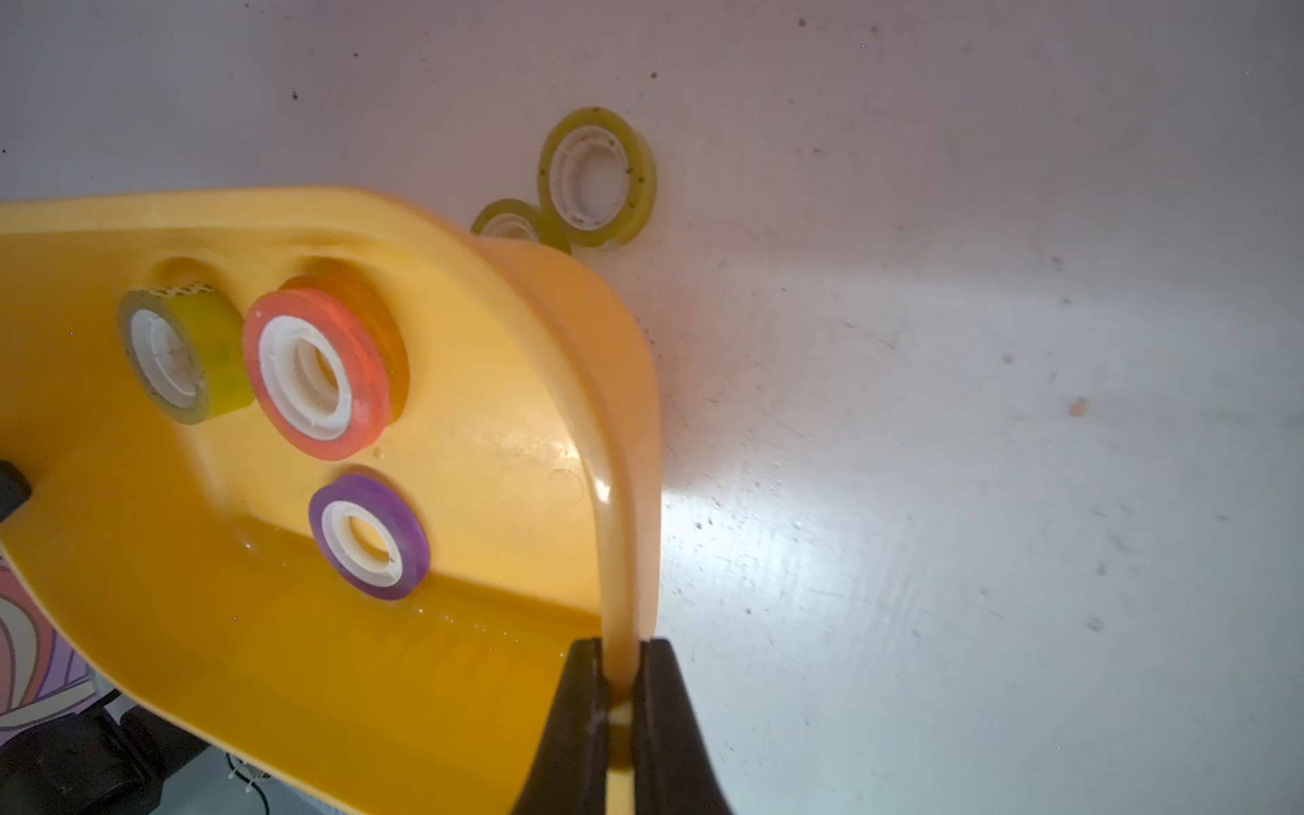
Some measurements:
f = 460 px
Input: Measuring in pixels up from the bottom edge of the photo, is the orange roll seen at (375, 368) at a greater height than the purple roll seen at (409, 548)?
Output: yes
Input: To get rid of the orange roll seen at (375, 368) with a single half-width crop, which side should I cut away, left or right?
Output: left
